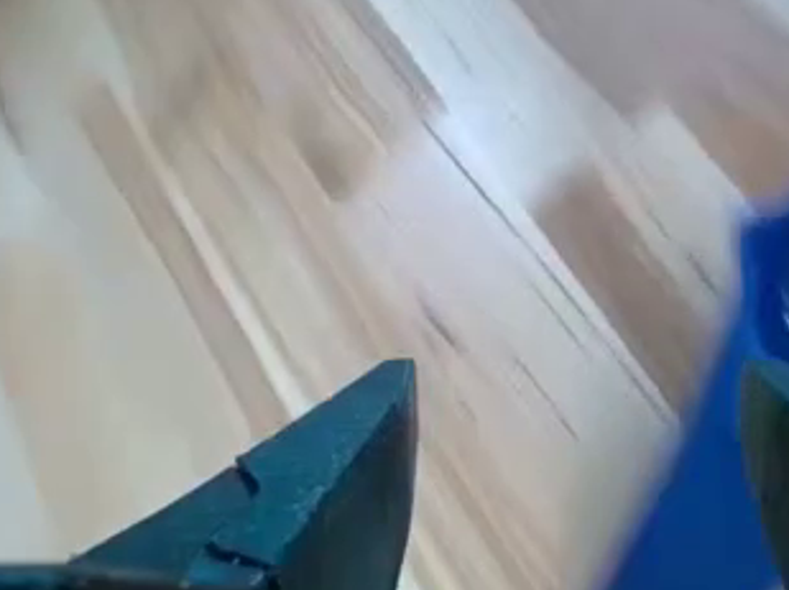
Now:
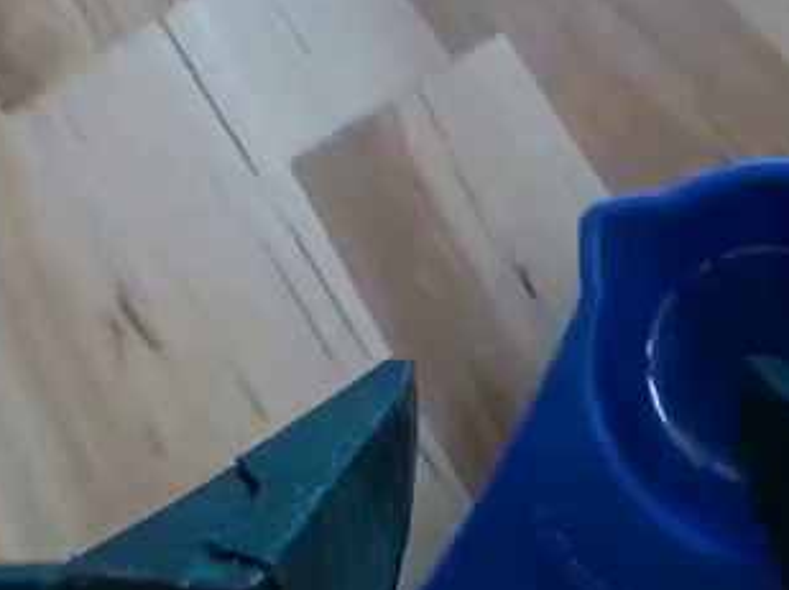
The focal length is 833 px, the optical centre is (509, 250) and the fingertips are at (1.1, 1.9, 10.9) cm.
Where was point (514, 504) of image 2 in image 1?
[714, 443]
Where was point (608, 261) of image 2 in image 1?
[759, 263]
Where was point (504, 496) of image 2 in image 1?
[705, 438]
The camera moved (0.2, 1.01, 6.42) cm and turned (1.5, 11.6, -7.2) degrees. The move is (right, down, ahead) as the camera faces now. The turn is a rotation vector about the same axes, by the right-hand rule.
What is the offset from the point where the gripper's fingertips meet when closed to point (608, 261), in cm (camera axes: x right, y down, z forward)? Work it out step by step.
Same point in image 1: (759, 263)
Lens distortion: small
Corrected for the turn = (759, 263) rotated by (-1.5, -11.6, 7.2) degrees = (579, 304)
Shift in y = 304 - 261 = 43 px
Pixels from centre = 304 - 250 = 54 px
Depth = (focal length × move down - pixels from centre × move ahead) / shift = (833 × 1.01 - 54 × 6.42) / 43 = (841.33 - 346.68) / 43 = 494.65 / 43 = 11.5 cm
Right of the camera = (x - centre x) × depth / focal length = (608 - 509) × 11.5 / 833 = 1.4 cm
Down from the camera = (y - centre y) × depth / focal length = (261 - 250) × 11.5 / 833 = 0.2 cm
From the fingertips = (right, down, depth) - fingertips = (1.4, 0.2, 11.5) - (1.1, 1.9, 10.9) = (0.3, -1.7, 0.6) cm
Would closing now pinch that exact spot? maybe
